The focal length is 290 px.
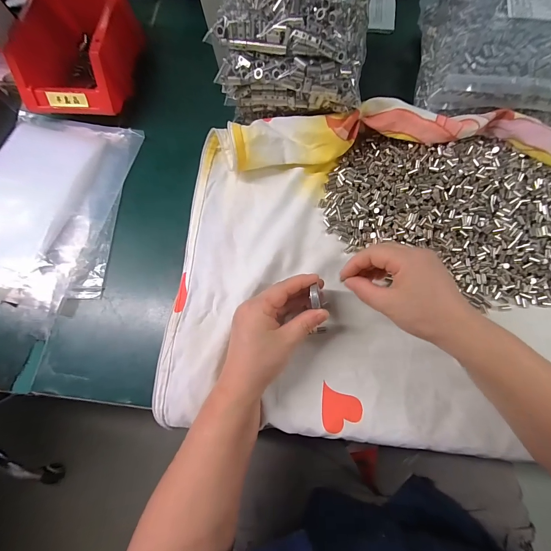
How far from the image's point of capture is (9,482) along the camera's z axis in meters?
1.12

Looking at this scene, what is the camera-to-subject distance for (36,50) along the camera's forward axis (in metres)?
0.40

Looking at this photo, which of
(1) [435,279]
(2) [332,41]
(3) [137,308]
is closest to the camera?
(1) [435,279]

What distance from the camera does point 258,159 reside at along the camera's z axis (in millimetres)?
359

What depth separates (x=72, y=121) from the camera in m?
0.42

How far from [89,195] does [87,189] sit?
1.2 centimetres

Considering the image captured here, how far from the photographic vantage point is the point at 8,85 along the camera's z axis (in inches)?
15.70

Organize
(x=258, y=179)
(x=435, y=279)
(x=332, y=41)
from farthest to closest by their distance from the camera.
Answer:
(x=258, y=179) > (x=332, y=41) > (x=435, y=279)

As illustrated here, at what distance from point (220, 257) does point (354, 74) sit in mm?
253

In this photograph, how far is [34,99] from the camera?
1.302ft

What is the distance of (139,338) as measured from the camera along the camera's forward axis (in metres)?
0.33

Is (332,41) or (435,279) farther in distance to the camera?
(332,41)

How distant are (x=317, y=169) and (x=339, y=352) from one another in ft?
0.77

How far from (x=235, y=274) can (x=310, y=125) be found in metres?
0.20

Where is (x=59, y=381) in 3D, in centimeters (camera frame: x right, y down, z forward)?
(-23.7, 11.7, 32.5)

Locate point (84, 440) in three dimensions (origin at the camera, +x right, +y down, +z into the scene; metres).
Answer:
(-0.684, 0.592, 1.059)

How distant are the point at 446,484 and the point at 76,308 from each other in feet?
1.77

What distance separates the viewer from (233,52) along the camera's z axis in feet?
1.04

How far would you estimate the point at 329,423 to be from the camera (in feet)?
0.96

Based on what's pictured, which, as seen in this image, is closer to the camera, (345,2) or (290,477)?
(345,2)

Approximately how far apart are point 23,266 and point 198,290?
0.674ft

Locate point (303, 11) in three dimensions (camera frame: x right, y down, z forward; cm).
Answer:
(2.8, -26.1, 28.6)

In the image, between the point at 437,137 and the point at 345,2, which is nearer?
the point at 345,2
